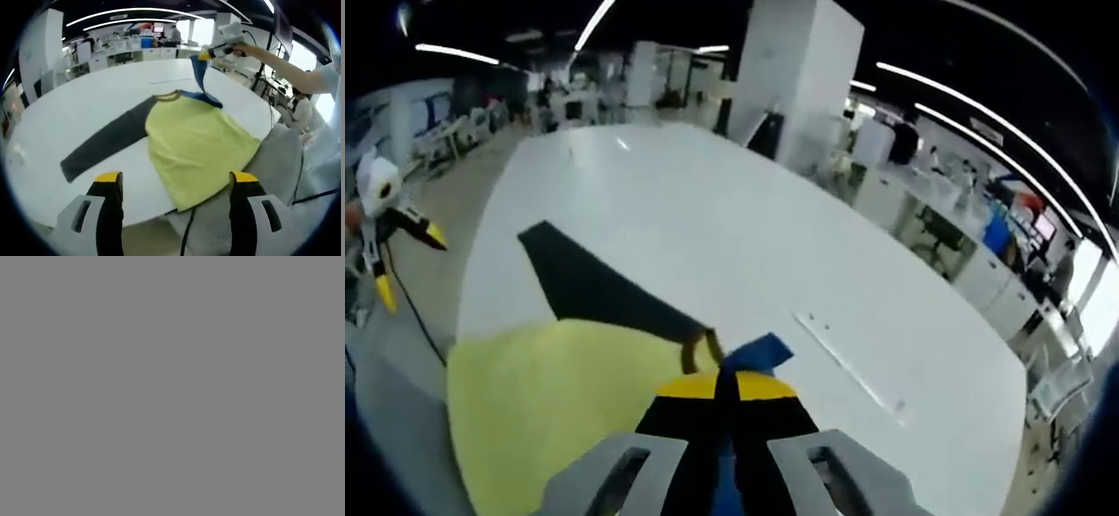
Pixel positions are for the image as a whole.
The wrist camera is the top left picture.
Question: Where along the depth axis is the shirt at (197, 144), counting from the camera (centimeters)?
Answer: 32.8 cm

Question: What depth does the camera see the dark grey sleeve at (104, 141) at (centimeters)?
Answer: 29.7 cm

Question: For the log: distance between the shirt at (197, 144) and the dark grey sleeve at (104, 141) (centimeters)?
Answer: 28.8 cm

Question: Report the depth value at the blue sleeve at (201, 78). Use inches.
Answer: 15.1 in

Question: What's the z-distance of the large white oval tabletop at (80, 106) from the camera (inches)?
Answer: 16.1 in

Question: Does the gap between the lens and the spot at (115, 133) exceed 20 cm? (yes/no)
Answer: Yes

